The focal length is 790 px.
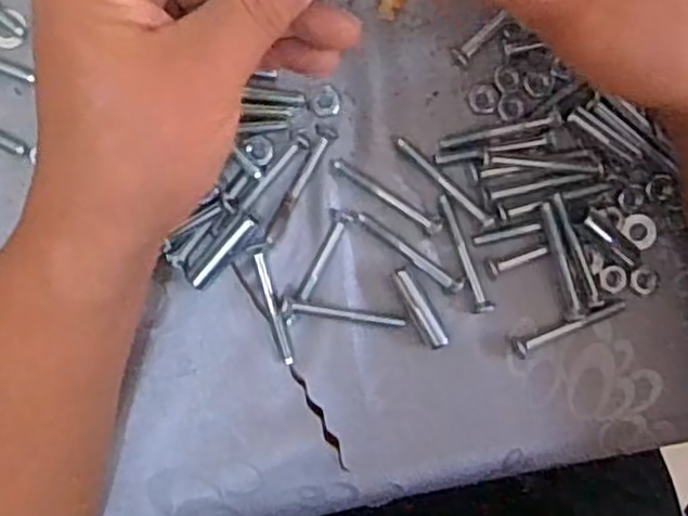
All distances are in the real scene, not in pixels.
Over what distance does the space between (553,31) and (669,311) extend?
166 mm

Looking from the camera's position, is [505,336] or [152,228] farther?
[505,336]

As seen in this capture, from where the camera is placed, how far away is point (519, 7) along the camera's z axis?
257 millimetres

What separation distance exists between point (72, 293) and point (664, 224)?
10.24 inches

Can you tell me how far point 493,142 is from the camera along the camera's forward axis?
35.9cm

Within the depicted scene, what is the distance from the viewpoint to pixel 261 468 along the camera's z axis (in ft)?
1.157

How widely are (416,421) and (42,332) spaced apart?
17.0 centimetres

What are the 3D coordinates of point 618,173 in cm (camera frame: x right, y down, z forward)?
(12.6, -3.9, 35.6)

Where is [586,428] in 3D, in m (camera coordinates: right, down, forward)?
(0.115, 0.081, 0.366)

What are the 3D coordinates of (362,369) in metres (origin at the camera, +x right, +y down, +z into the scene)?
(0.008, 0.050, 0.356)

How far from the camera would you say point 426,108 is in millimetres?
357

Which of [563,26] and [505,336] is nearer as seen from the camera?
[563,26]

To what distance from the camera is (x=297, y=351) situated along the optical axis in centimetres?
35.4

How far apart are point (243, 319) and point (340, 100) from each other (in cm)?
10.8

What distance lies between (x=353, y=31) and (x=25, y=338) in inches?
6.10

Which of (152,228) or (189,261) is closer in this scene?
(152,228)

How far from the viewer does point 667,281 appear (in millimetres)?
362

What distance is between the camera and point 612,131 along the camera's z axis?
35.3cm

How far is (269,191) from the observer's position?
13.74 inches

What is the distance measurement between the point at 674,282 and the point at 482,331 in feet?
0.310

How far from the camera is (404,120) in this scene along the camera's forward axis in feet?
1.169
